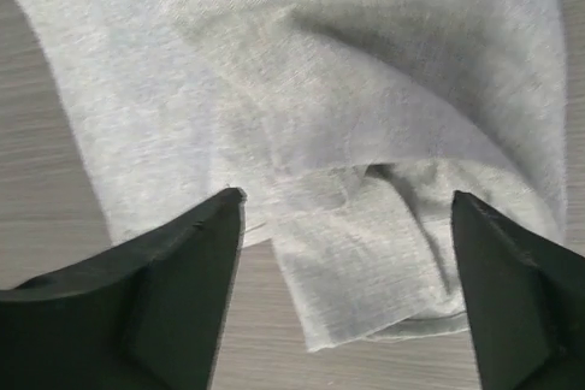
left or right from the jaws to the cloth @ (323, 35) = left
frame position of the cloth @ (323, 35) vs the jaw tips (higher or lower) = higher
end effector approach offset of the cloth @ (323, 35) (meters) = 0.093
